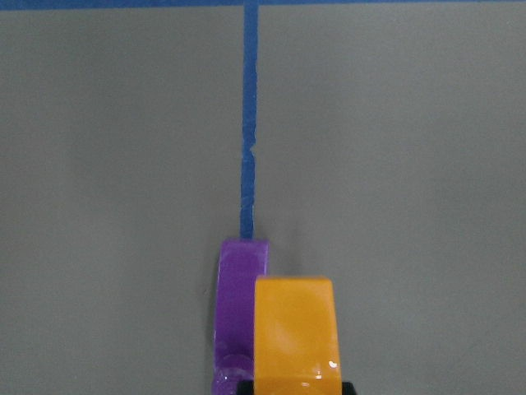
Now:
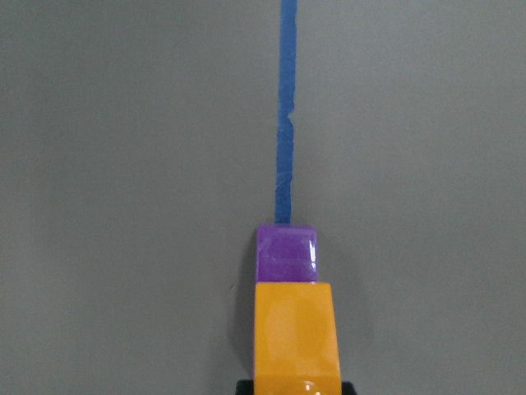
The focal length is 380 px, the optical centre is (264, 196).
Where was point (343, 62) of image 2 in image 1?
[296, 103]
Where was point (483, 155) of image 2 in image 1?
[420, 181]
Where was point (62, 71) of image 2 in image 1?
[67, 114]
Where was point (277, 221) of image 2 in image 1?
[242, 237]
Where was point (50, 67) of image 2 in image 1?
[57, 112]
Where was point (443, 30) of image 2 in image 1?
[385, 72]
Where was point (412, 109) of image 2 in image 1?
[357, 142]
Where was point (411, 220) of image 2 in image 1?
[355, 237]
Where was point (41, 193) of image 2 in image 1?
[53, 214]
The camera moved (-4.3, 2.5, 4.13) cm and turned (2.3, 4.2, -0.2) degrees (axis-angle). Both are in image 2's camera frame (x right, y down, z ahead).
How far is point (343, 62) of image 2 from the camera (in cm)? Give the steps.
Same point in image 1: (296, 103)
Lens distortion: small
Corrected for the turn = (296, 103) rotated by (-2.3, -4.2, 0.2) degrees = (268, 119)
Parallax in x = 268 - 343 = -75 px
Pixels from centre = 268 - 264 = 4 px
Depth = (focal length * move right - pixels from centre * move ahead) / parallax = (380 * (-4.3) - 4 * 4.13) / (-75) = (-1634 - 16.52) / (-75) = -1650.52 / (-75) = 22.0 cm
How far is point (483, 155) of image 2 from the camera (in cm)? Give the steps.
Same point in image 1: (420, 181)
Lens distortion: small
Corrected for the turn = (420, 181) rotated by (-2.3, -4.2, 0.2) degrees = (388, 197)
Parallax in x = 388 - 483 = -95 px
Pixels from centre = 388 - 264 = 124 px
Depth = (focal length * move right - pixels from centre * move ahead) / parallax = (380 * (-4.3) - 124 * 4.13) / (-95) = (-1634 - 512.12) / (-95) = -2146.12 / (-95) = 22.6 cm
